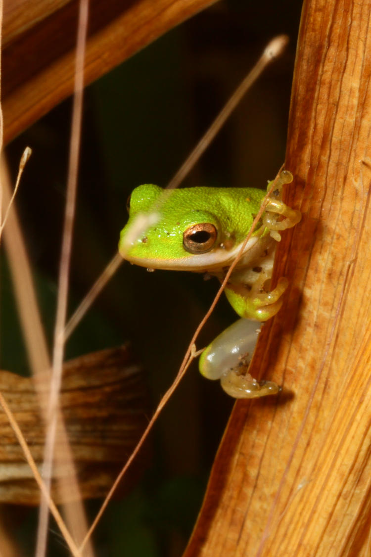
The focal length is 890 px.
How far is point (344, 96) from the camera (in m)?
0.092
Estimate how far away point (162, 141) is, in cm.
16.3
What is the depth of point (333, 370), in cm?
10.0
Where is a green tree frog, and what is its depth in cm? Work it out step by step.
Position in the image: (213, 252)
Opposite edges: (187, 189), (270, 393)
Size in pixels = √((270 - 187)² + (393 - 189)²) = 220 px
Physical size ≈ 3.1 cm
Distance from the camera = focal length × physical size / size in pixels = 890 × 3.1 / 220 = 12.5 cm
